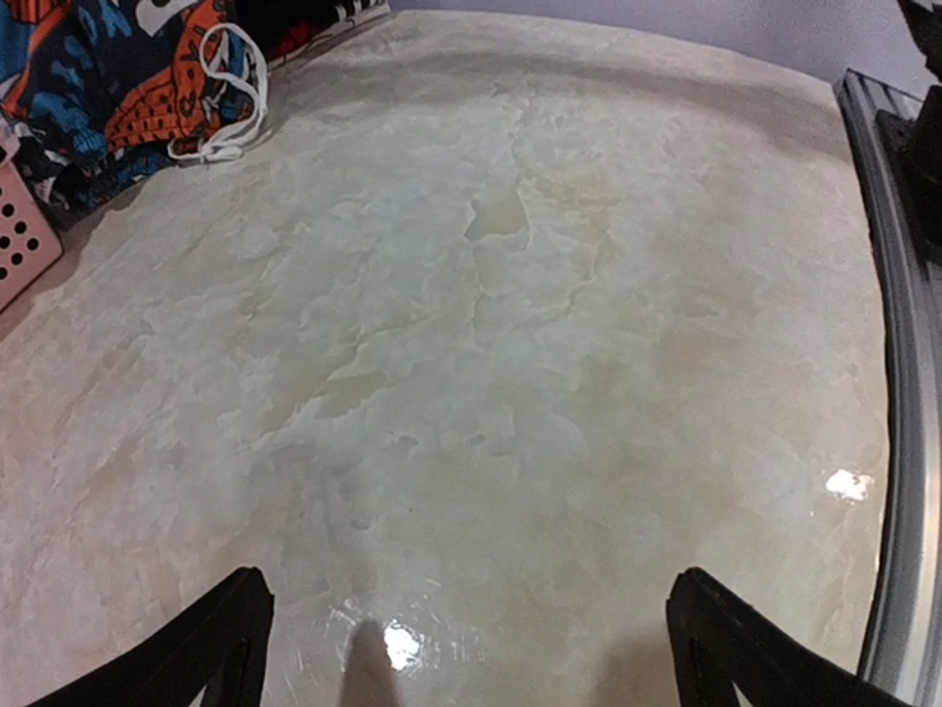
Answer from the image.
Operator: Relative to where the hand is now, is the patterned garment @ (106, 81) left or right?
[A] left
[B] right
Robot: A
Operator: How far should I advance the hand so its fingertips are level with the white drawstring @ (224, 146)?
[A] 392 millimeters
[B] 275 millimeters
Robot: B
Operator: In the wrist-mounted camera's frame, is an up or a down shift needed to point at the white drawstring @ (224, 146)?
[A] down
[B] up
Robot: B
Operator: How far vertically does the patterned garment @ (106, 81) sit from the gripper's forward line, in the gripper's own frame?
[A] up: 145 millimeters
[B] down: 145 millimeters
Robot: A
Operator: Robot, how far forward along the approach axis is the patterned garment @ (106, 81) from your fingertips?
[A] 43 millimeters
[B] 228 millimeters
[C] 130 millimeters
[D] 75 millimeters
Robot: B
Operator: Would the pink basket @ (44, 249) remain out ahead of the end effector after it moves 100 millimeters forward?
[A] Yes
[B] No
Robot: A
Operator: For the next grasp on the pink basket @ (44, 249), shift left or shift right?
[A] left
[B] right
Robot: A
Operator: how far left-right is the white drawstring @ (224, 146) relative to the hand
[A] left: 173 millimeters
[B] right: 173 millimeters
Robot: A
